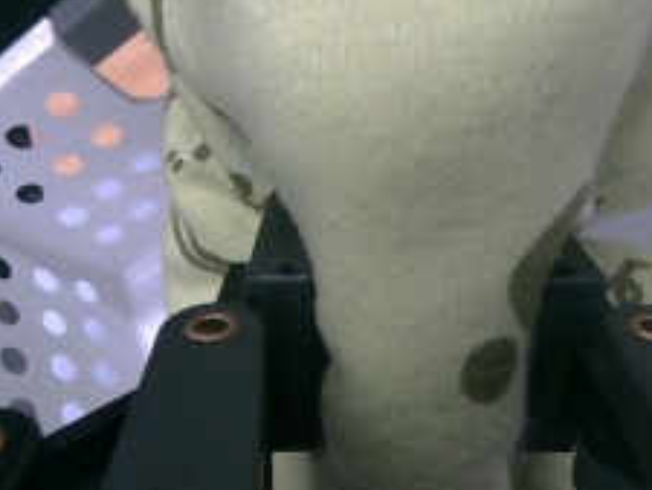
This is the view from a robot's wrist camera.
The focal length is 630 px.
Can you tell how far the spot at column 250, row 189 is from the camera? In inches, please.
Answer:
4.1 in
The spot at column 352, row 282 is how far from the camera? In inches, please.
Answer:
2.7 in
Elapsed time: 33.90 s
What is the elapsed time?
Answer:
33.90 s
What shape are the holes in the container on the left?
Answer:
Round.
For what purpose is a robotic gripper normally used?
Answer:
Grasping and holding objects.
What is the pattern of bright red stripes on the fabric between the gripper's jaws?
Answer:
There are no red stripes; it has dark greenish markings.
